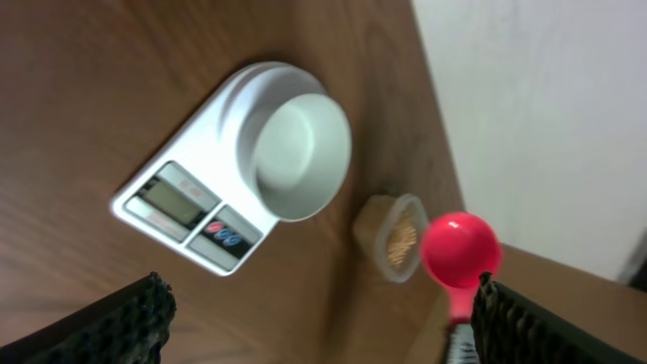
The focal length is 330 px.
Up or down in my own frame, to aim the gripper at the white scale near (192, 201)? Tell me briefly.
You'd move down.

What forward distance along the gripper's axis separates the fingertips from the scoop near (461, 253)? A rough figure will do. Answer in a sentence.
Counting only the direction the gripper points, the scoop near (461, 253) is ahead of the jaw tips by 15 cm.

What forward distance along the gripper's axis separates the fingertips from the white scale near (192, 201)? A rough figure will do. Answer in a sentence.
Counting only the direction the gripper points, the white scale near (192, 201) is ahead of the jaw tips by 19 cm.

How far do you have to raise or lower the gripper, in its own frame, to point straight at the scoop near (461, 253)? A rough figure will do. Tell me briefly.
Shift 11 cm down.

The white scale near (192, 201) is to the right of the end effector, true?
No.

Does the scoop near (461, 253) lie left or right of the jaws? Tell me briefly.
Measured against the claw, the scoop near (461, 253) lies right.

